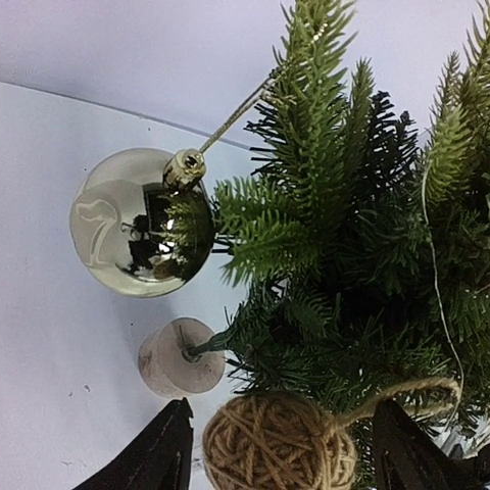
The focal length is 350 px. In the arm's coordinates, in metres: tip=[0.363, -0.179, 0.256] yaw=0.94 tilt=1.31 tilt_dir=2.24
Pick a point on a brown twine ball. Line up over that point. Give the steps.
Brown twine ball: at (268, 441)
Spot straight below the gripper: (251, 425)
Gap right in the image ≈ 0.004 m
Gap up in the image ≈ -0.005 m
Image right, in the arm's axes = (cos(yaw), sin(yaw)) = (cos(0.94), sin(0.94)) = (0.590, 0.808)
Image up, in the arm's axes = (-sin(yaw), cos(yaw)) = (-0.808, 0.590)
Move = gap right × image right + gap up × image up = 0.004 × (0.590, 0.808) + (-0.005) × (-0.808, 0.590) = (0.006, 0.000) m
New position = tip + move = (0.363, -0.179) + (0.006, 0.000) = (0.369, -0.179) m
Distance to move = √(0.006² + 0.000²) = 0.006 m
Lined up already (within 0.02 m)? 0.006 < 0.02, so yes
